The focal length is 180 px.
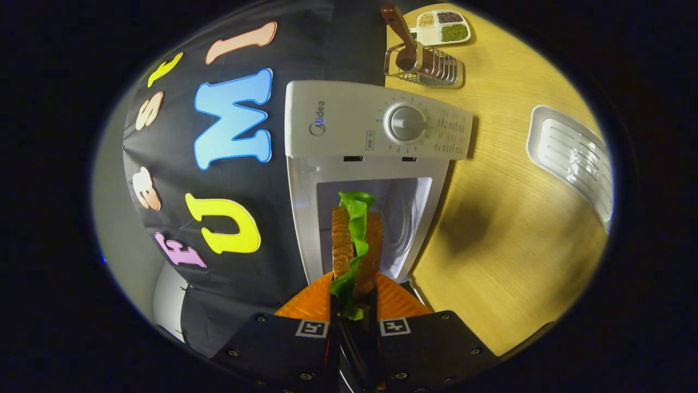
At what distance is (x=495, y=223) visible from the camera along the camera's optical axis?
180 mm

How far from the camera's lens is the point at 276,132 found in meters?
0.458

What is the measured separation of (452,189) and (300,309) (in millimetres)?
290

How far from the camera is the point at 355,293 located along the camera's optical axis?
0.102m

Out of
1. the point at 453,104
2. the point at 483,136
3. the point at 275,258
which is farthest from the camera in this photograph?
the point at 275,258

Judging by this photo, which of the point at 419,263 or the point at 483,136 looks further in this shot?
the point at 419,263

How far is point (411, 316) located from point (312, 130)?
0.522 ft

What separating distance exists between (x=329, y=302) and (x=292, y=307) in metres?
0.022

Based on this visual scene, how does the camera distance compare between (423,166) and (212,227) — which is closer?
(423,166)

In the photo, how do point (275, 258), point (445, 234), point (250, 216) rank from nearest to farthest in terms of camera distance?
point (445, 234), point (250, 216), point (275, 258)

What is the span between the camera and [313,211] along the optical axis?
206 millimetres

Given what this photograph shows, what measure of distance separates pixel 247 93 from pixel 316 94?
0.466m

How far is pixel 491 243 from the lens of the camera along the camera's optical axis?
18.7 cm

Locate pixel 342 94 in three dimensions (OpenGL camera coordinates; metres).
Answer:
(-0.007, 0.104, -0.125)

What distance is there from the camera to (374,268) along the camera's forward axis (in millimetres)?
113

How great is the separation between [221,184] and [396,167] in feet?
1.900

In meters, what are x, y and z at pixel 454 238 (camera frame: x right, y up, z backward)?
(0.186, -0.078, -0.265)

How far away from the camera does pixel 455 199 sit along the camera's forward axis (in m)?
0.257

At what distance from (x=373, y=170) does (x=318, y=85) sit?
0.411 ft

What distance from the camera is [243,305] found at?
659 mm

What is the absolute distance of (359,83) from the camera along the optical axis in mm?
124

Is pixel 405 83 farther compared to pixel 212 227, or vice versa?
pixel 212 227

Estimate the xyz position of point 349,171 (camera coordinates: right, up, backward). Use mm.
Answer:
(-1, 37, -196)
